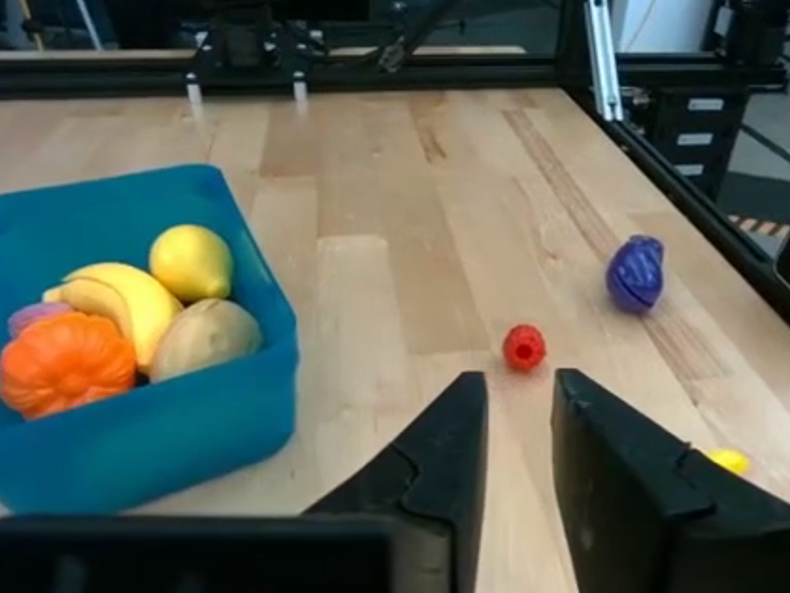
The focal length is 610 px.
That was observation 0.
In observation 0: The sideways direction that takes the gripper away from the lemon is right.
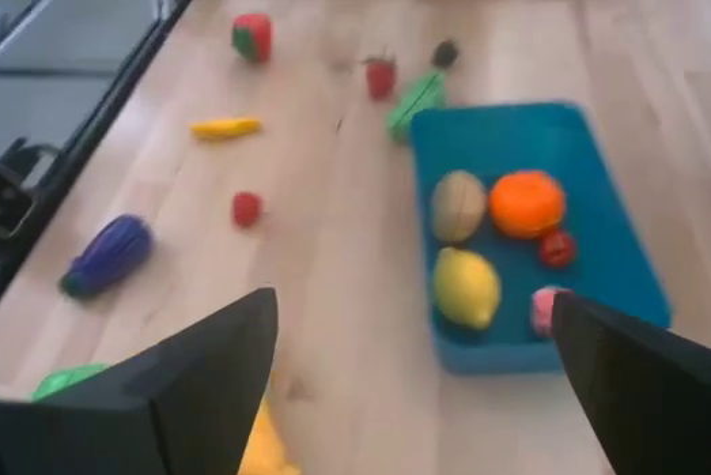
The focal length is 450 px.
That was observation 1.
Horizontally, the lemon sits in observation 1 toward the right.
